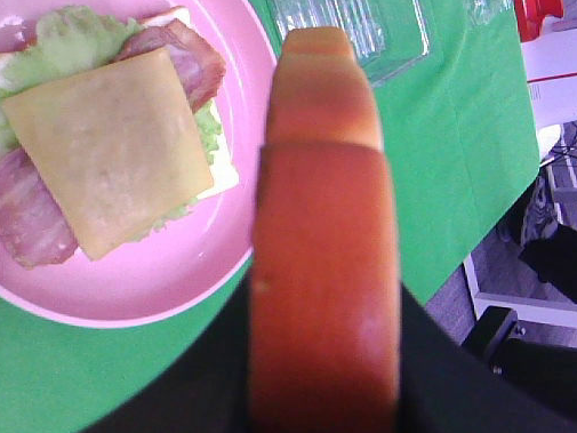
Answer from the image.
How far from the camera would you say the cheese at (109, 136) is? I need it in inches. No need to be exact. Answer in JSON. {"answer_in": 11}
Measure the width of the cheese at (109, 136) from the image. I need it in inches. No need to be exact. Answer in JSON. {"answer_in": 3}
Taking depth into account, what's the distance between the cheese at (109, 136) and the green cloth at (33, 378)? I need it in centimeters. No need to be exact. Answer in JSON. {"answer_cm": 12}
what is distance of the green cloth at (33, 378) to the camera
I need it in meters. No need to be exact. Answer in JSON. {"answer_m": 0.27}
